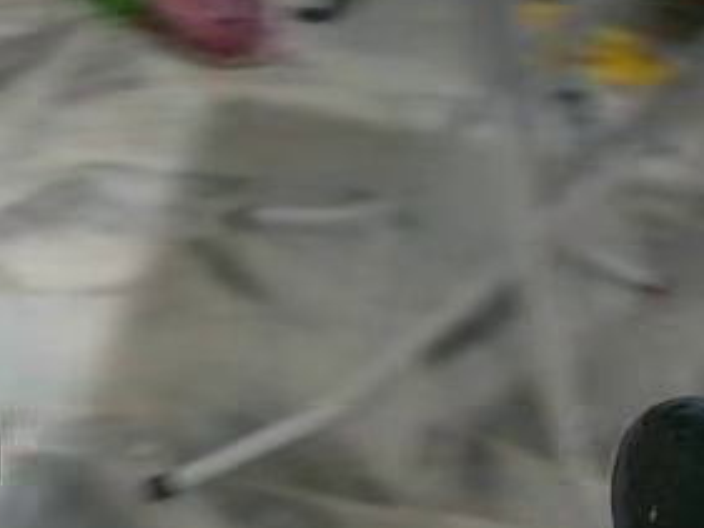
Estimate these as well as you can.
**Question:** Out of pixel (279, 439) and pixel (692, 491), which is closer in?
**Answer:** pixel (692, 491)

**Question:** How far off is pixel (514, 213) from whoever took this picture, in millimeters?
**Answer:** 878

**Question:** Please compute the straight-line distance between pixel (83, 509) and pixel (675, 461). [millimeters]
**Answer:** 990

**Question:** Depth to pixel (83, 509), please. [millimeters]
**Answer:** 1009

**Question:** Could you estimate how far pixel (675, 461) is from the camera, in millimeters?
**Answer:** 96

